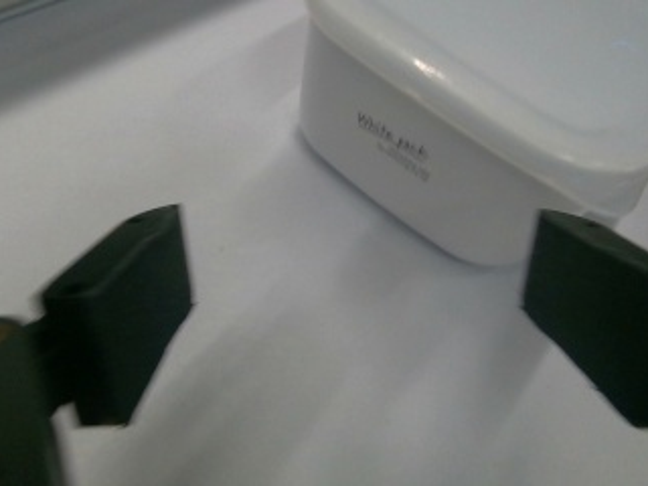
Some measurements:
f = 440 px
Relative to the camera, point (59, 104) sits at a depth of 168 mm.
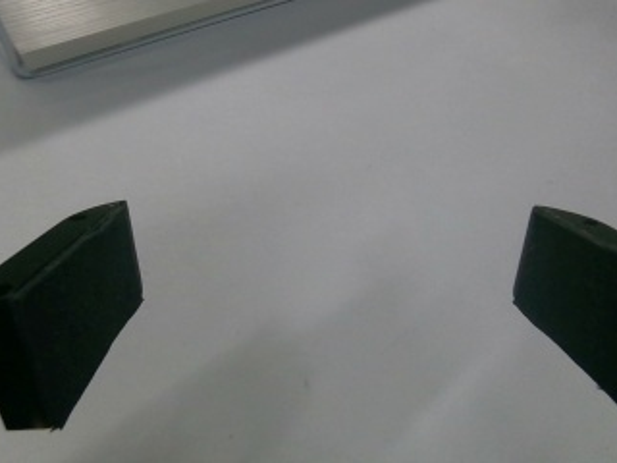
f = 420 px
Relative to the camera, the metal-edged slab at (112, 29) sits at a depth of 214 mm.
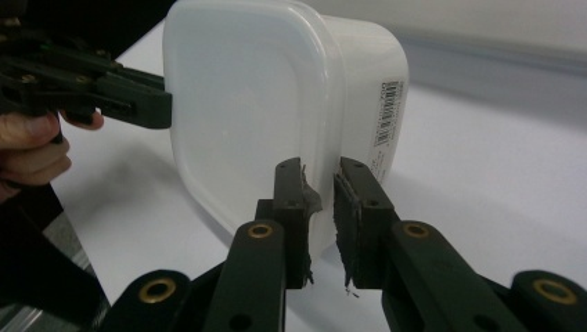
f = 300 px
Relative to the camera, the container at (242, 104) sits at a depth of 140 mm.
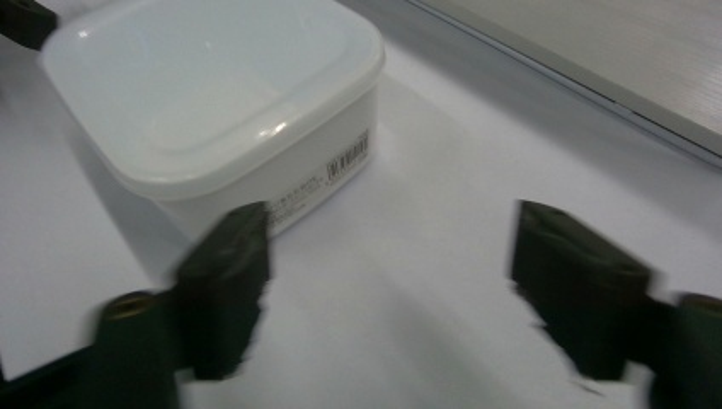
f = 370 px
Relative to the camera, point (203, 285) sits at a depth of 63 mm.
